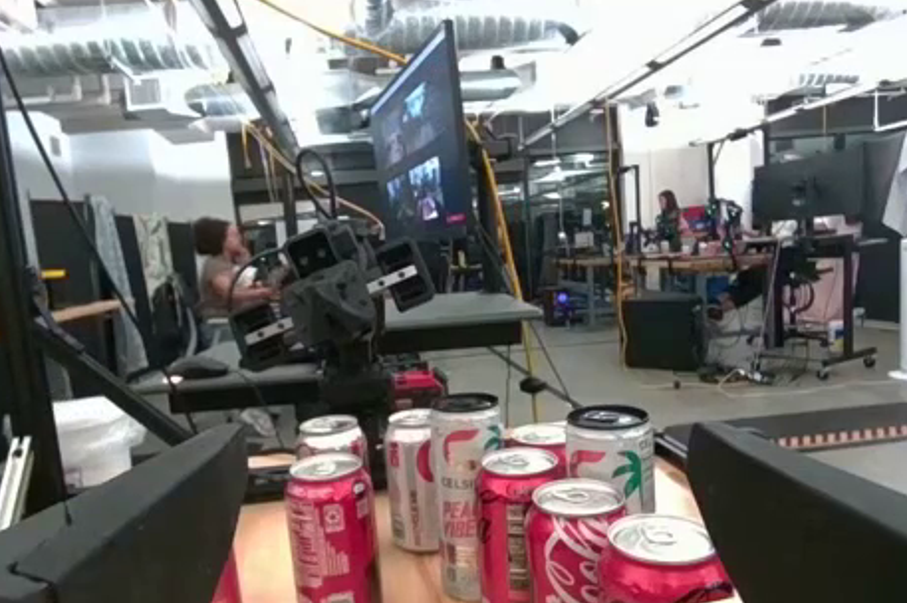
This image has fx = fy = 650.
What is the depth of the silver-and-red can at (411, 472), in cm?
58.5
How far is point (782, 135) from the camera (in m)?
5.122
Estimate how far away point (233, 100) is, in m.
4.914
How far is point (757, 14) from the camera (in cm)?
467.8
